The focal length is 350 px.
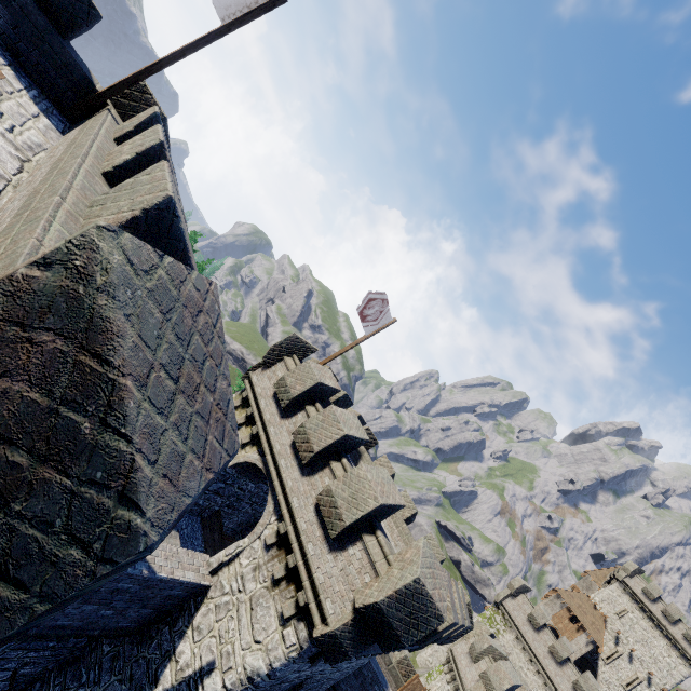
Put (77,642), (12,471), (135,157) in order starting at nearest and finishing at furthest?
(12,471) → (135,157) → (77,642)

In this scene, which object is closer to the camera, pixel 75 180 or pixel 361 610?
pixel 75 180

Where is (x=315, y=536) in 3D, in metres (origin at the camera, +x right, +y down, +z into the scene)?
(-0.88, 5.66, 10.26)

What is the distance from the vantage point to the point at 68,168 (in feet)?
13.5

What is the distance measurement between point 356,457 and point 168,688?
1392 centimetres

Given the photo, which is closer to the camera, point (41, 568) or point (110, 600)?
point (41, 568)

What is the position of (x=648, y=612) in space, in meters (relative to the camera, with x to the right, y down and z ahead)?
(39.06, 34.47, 44.56)

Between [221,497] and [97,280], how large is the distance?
15.2m

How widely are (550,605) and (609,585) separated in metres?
10.6

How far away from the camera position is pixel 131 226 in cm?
310

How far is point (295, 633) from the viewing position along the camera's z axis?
9.35m

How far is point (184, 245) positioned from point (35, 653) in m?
13.9

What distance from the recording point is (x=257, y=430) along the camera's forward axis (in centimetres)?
1356

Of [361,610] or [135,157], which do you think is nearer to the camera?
[135,157]

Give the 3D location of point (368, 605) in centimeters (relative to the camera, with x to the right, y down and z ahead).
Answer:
(56, 631, 840)

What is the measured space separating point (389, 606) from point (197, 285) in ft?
30.3

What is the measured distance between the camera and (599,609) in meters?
46.3

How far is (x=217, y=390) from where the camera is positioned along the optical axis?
2.34 metres

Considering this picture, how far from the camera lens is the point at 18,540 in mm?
1316

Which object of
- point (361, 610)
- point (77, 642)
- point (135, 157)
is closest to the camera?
point (135, 157)

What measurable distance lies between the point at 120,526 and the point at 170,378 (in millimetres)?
641

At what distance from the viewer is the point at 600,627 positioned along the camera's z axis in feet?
146

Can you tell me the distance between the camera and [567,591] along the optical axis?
47344 millimetres
